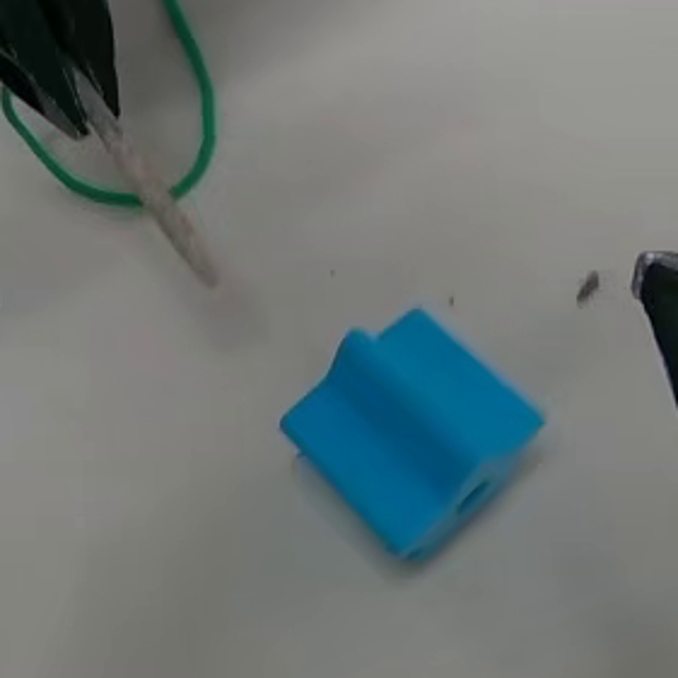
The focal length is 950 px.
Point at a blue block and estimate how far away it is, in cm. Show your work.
Location: (413, 430)
Opposite edges: (334, 367), (486, 500)
Apparent span = √((486 − 334)² + (500 − 367)²) = 202 px
Physical span ≈ 3.3 cm
Distance = focal length × physical span ÷ apparent span = 950 × 3.3 ÷ 202 = 15.5 cm
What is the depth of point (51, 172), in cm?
20.9
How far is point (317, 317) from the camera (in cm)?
18.0
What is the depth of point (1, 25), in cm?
16.0
